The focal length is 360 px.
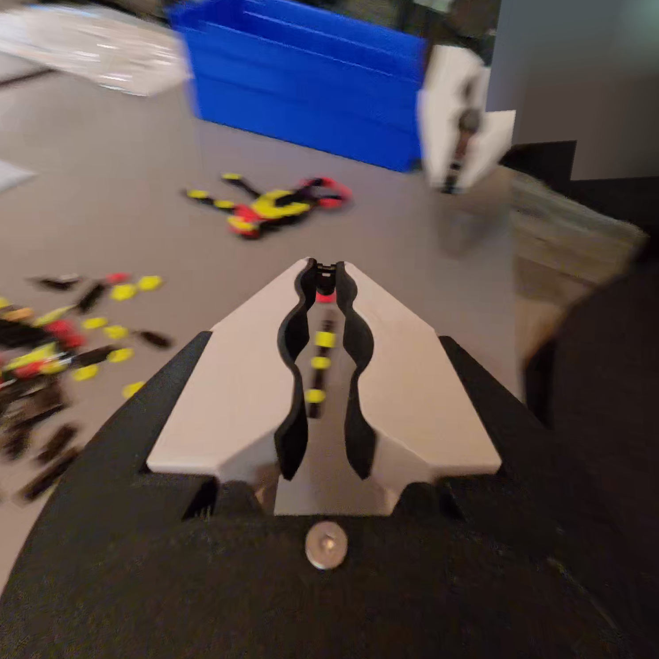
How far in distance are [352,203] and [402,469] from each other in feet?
1.110

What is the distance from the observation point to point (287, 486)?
0.195 meters

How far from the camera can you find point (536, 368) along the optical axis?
0.935 ft

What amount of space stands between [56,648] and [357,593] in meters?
0.035

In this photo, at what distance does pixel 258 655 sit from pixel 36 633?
29mm

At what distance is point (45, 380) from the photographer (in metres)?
0.199

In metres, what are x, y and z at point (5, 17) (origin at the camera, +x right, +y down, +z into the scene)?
(-0.467, -0.453, 0.484)

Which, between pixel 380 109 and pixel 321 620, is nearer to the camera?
pixel 321 620

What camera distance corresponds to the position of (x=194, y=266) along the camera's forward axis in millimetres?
274

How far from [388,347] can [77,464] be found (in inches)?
2.70

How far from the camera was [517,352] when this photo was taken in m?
0.283

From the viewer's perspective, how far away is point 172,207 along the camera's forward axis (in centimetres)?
31.1

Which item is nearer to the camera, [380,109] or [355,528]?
[355,528]

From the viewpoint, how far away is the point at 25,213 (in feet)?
0.898

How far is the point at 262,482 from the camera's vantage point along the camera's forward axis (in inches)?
2.87

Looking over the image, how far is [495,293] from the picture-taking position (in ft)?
1.056

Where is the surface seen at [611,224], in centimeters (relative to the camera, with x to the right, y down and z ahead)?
(162.3, -61.2, 198.2)

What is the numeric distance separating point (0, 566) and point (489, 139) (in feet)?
1.014

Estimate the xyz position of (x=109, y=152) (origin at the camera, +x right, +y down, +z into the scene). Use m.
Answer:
(-0.217, -0.177, 0.341)

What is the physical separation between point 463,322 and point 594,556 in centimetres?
25.1
